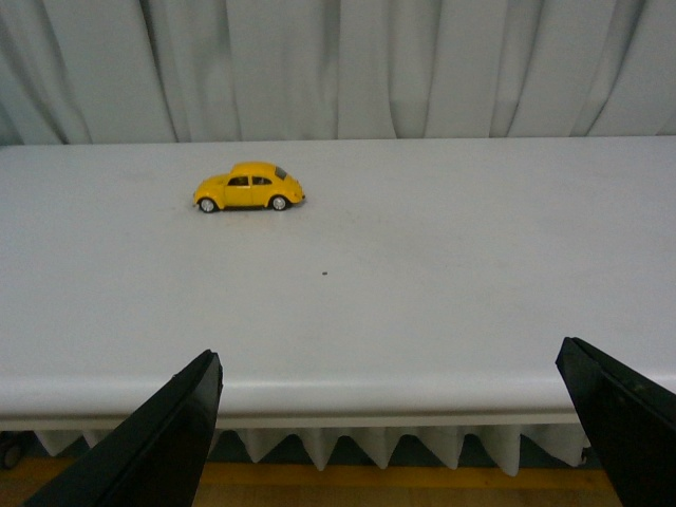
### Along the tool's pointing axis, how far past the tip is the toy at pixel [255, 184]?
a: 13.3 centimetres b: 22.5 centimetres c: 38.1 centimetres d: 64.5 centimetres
c

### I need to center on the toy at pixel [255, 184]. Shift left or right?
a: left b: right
a

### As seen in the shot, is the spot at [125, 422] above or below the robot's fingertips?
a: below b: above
a

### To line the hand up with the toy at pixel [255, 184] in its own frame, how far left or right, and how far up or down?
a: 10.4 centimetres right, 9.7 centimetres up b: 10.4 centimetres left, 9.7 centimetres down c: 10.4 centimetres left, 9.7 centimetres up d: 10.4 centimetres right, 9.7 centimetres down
b

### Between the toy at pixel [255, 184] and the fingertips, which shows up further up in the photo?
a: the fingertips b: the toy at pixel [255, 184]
b

